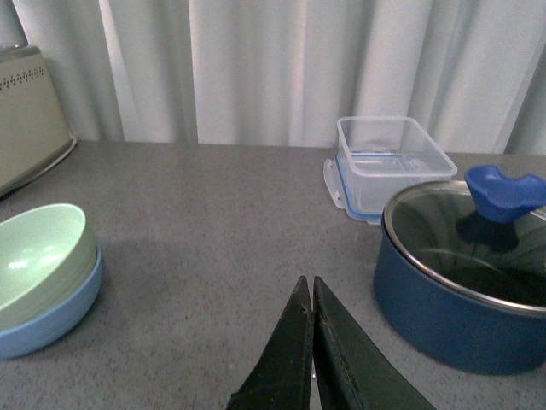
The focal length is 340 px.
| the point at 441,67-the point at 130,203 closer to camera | The point at 130,203 |
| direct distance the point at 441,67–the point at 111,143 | 63.2 cm |
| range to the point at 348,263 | 37.4 cm |
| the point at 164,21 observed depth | 55.4 cm |
